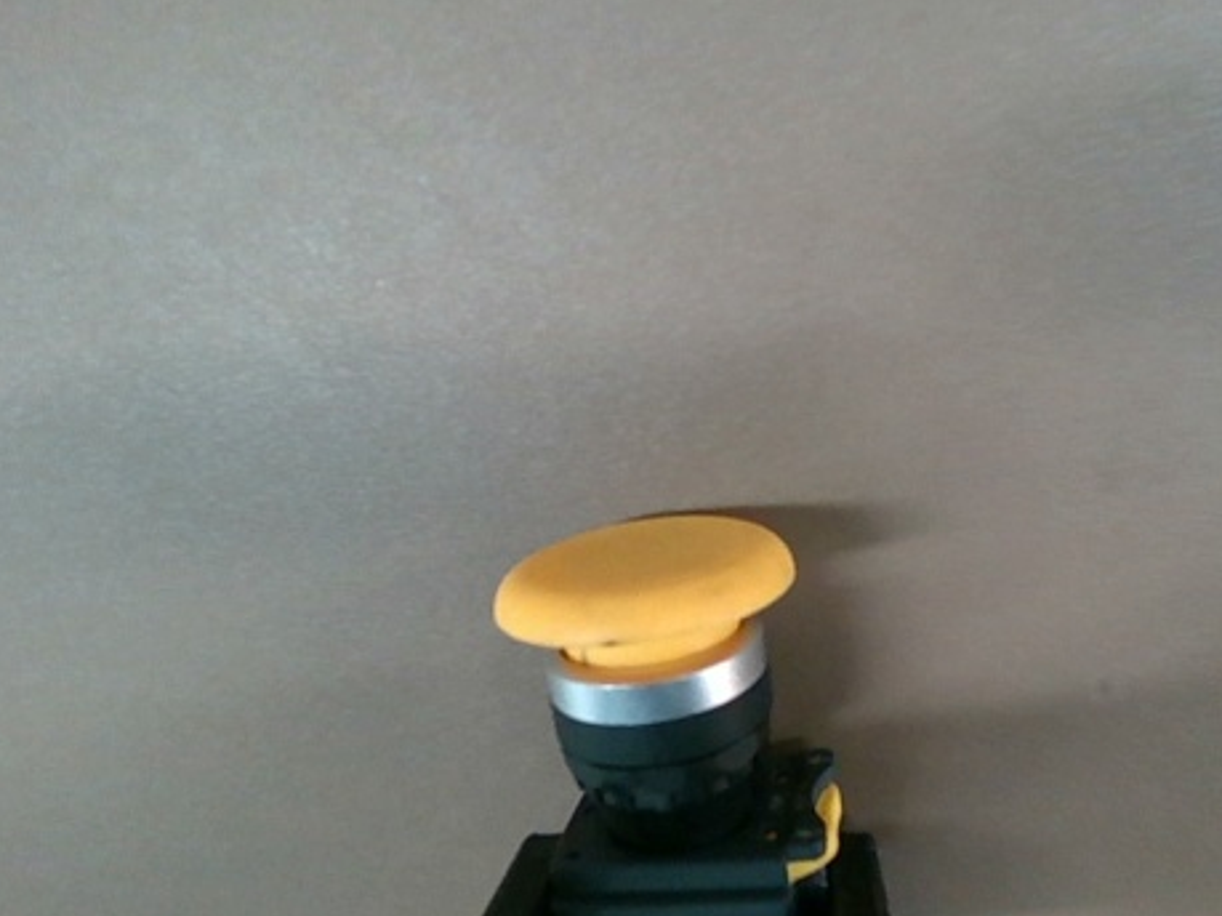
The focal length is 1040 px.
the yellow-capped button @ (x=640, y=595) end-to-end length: 3.8 centimeters
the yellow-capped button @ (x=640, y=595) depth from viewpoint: 12.7 centimeters
